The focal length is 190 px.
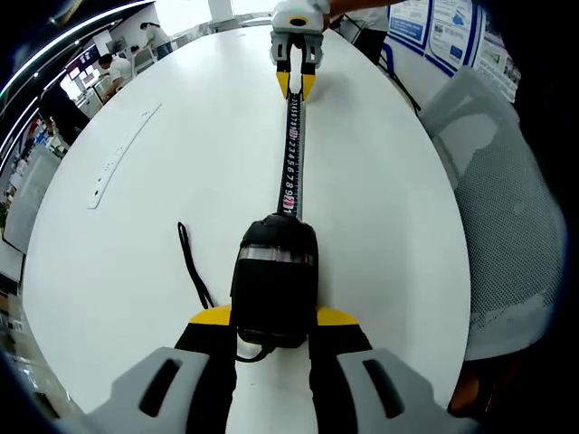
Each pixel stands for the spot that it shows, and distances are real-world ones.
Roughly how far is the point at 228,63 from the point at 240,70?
0.124m

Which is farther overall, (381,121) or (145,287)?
(381,121)

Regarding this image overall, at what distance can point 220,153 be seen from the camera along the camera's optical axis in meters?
0.250

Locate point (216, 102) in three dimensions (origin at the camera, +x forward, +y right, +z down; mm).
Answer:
(318, -131, -241)

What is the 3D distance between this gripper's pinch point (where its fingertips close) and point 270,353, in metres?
0.069

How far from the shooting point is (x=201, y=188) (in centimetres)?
22.6

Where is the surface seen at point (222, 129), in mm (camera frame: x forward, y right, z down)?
(273, -95, -148)

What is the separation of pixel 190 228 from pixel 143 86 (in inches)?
32.92

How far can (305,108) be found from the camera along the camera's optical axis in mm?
283

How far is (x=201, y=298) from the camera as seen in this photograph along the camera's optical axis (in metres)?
0.166

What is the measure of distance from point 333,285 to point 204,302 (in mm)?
126

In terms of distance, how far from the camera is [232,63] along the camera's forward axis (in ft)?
1.430

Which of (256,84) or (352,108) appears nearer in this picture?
(352,108)

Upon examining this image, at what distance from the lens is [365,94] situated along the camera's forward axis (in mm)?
307

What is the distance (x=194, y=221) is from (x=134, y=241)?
0.325 feet

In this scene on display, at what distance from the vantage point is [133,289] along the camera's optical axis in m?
0.174

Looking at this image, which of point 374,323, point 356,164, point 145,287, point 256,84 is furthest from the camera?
point 256,84

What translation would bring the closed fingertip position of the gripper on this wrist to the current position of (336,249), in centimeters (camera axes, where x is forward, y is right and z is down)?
(6.8, 5.1, -3.2)

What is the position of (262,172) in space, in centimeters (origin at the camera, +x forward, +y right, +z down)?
(22.9, -2.3, -6.1)

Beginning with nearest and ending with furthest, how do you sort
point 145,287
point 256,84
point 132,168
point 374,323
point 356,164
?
point 374,323 → point 145,287 → point 356,164 → point 132,168 → point 256,84

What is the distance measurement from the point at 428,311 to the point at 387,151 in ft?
0.717

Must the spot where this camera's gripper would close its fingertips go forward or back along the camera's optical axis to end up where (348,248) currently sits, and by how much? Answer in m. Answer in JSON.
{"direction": "forward", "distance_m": 0.068}

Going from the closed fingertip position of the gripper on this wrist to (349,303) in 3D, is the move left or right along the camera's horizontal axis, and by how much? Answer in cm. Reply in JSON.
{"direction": "right", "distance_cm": 6.0}

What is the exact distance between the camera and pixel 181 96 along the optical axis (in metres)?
0.362

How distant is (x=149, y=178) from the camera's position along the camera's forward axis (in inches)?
9.63

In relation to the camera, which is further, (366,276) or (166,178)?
(166,178)

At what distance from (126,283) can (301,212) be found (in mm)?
238
